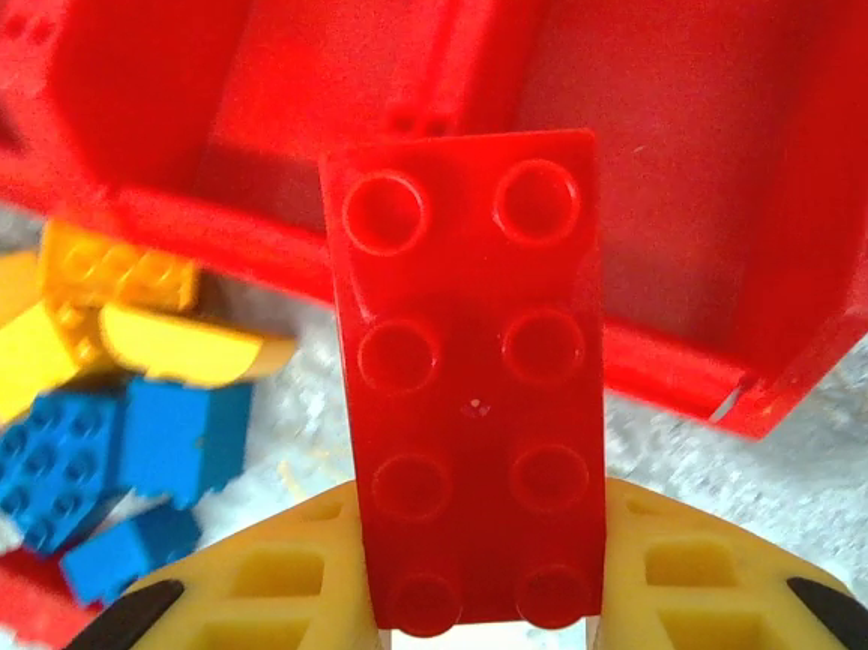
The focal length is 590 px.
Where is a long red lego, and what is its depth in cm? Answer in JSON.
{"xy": [463, 239], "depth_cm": 6.8}
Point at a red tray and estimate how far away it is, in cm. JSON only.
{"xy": [182, 71], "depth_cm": 21.8}
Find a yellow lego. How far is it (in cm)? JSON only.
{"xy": [89, 269], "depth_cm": 22.8}
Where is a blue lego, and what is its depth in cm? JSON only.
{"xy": [159, 536], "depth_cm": 21.6}
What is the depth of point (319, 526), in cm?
7.6
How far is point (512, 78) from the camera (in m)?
0.198
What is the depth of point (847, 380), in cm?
20.8
